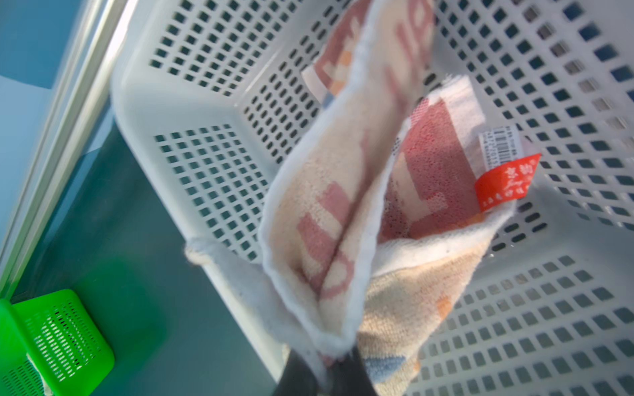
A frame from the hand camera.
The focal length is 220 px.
### The point at 257,37 is how far from the camera? (Unit: cm) Leave out the unit.
20.3

### Of the point at 440,146 and the point at 184,291, which sits deeper in the scene?
point at 184,291

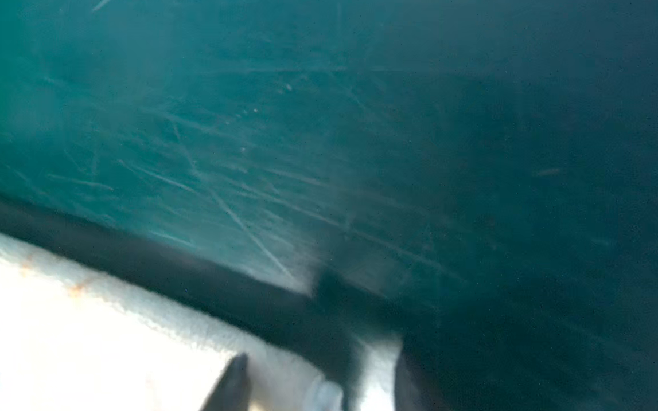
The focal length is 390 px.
### The point at 453,321 is how far from the camera? (Unit: cm) Leave out the unit.
9.5

### Of the point at 16,109 and the point at 203,134, which sits deeper in the scene?
point at 16,109

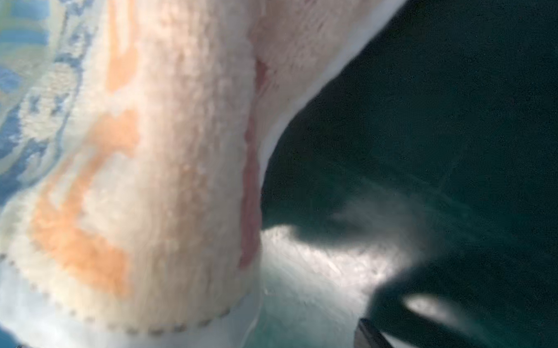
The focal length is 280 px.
### The point at 439,9 is how far from the camera? (Unit: cm) Leave out the unit.
7.1

### Of the point at 532,300 and the point at 347,281, which sits deeper in the scene?
point at 347,281

